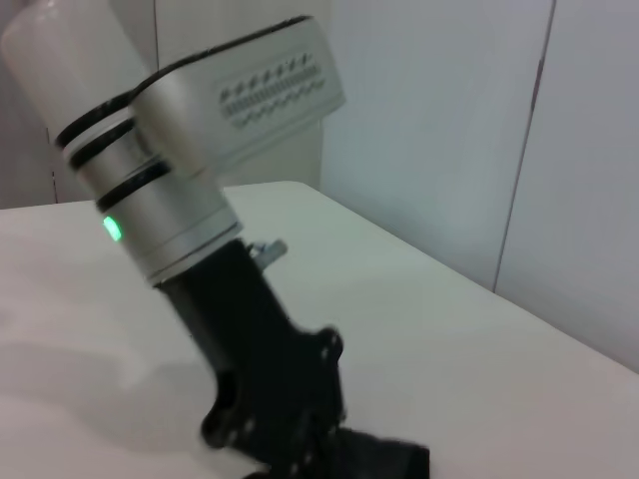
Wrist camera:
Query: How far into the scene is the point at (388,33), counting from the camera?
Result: Roughly 75.2 cm
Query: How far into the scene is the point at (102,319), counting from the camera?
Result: Roughly 52.0 cm
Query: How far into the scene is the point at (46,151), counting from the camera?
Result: Roughly 190.1 cm
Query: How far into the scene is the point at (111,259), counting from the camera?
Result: Roughly 62.6 cm
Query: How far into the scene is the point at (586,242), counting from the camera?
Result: Roughly 56.2 cm
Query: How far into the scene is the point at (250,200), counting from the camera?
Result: Roughly 81.7 cm
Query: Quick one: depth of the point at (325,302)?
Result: Roughly 57.3 cm
